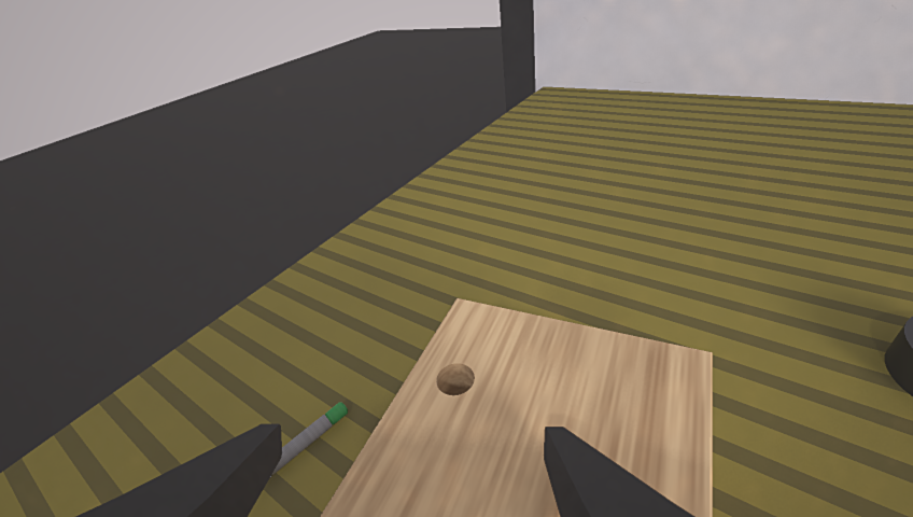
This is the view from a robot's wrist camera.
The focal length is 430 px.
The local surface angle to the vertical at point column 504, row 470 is 90°.
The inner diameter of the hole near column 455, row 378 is 1.2 centimeters.
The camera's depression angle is 37°.
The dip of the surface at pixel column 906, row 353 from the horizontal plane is 90°.
